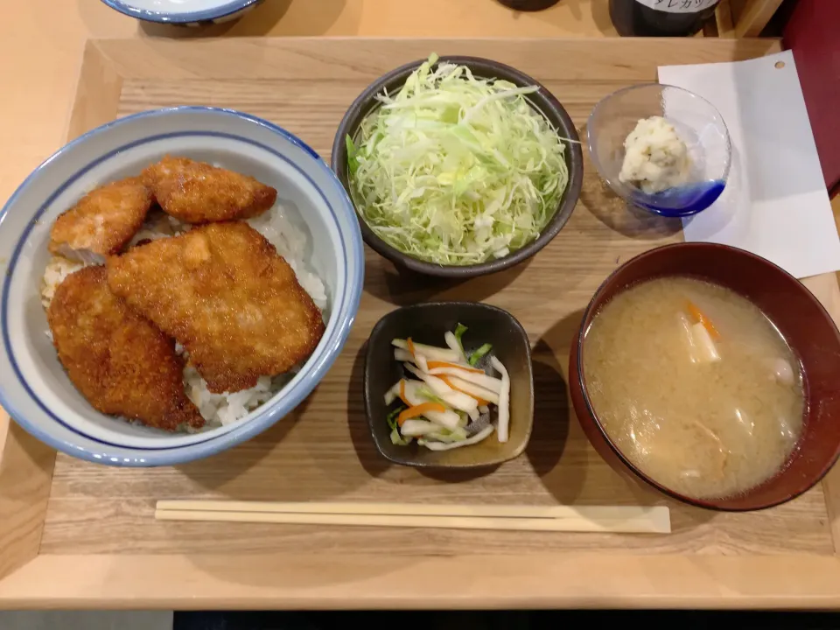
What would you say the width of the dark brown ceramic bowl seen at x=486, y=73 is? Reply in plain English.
Maybe 0.116 metres.

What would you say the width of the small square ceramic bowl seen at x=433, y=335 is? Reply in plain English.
Maybe 0.076 metres.

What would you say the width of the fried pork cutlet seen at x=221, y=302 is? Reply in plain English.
Maybe 0.058 metres.

